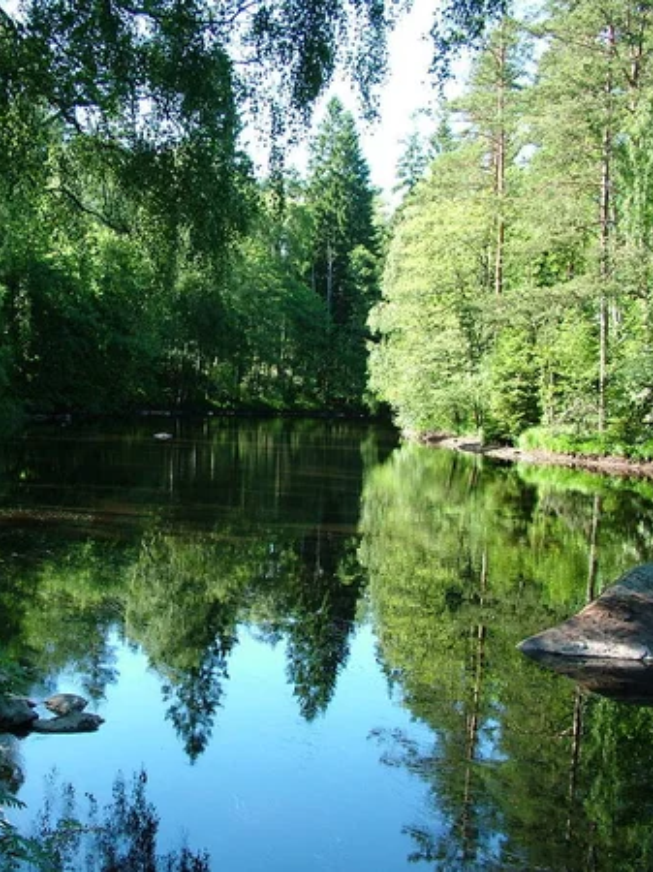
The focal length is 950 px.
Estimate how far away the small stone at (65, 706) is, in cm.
789.8
